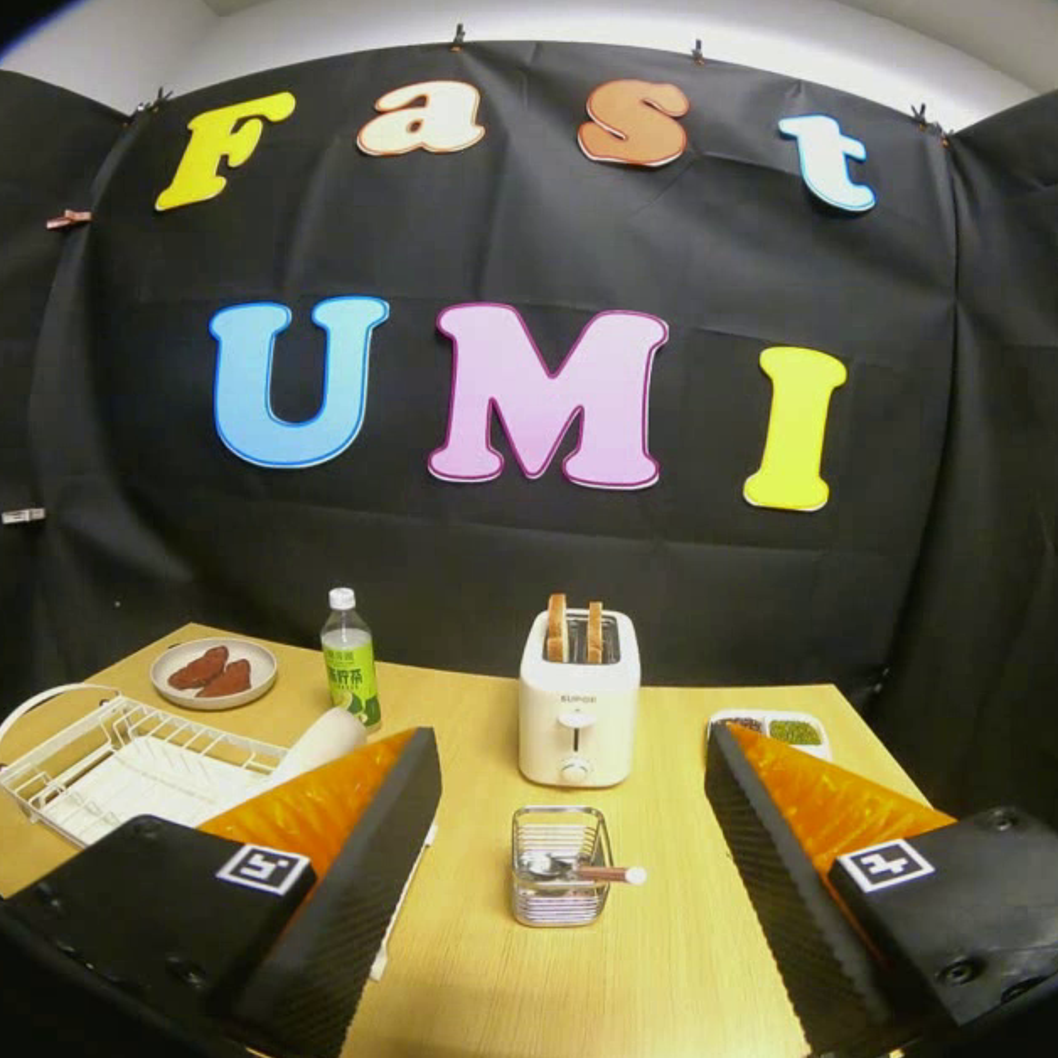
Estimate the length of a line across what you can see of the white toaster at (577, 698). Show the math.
Real size: about 11.5 cm
Edges: (519, 698), (637, 698)
Apparent size = 637 - 519 = 118 px
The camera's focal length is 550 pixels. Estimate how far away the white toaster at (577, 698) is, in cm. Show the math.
Depth = focal length * real size / apparent size = 550 * 11.5 / 118 = 53.6 cm
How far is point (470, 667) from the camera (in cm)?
86.9
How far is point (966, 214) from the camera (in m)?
0.785
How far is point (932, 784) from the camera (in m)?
0.822
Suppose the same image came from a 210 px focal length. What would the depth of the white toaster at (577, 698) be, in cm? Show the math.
Depth = focal length * real size / apparent size = 210 * 11.5 / 118 = 20.5 cm
